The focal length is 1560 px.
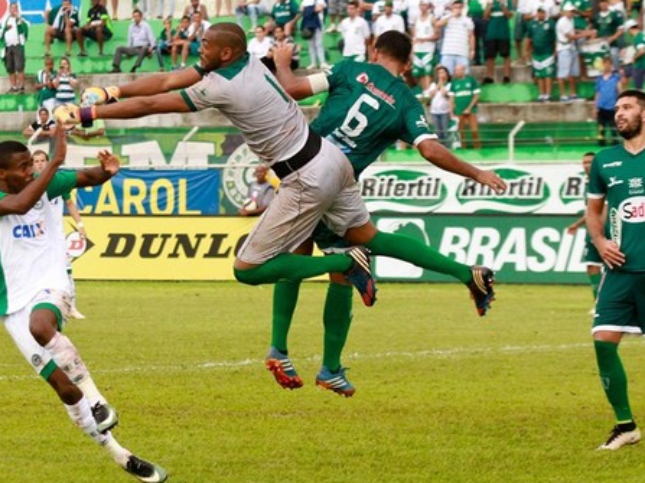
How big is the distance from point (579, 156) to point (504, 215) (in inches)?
116

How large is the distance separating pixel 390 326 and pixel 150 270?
369 inches

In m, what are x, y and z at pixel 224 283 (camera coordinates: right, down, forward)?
(-1.89, 0.81, 29.97)

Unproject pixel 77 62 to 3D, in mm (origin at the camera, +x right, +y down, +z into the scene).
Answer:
(-6402, -4672, 40451)

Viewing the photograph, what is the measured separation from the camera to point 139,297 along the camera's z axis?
2708cm

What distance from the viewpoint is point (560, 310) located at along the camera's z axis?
966 inches

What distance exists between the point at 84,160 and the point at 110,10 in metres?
9.14

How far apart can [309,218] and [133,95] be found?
185 centimetres

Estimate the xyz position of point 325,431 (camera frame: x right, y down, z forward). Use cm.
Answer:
(2, 158, 1295)

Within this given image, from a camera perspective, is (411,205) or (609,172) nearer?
(609,172)

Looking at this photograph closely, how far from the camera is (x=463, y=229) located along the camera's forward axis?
95.5ft

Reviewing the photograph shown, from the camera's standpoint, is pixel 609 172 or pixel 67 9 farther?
pixel 67 9

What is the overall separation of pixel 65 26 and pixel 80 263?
11.5 metres

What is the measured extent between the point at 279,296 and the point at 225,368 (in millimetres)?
4463

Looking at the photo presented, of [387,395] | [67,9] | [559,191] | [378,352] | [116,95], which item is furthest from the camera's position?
[67,9]

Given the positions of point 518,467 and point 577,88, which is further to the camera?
point 577,88

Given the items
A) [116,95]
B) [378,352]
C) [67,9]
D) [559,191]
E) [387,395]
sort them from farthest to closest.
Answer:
1. [67,9]
2. [559,191]
3. [378,352]
4. [387,395]
5. [116,95]

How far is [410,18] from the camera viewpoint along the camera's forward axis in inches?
1372

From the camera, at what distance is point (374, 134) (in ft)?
40.1

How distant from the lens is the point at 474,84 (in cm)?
3346

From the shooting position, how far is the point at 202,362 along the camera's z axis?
58.1 feet

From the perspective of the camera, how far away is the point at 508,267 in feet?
95.3

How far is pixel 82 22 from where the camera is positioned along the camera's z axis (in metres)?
41.7
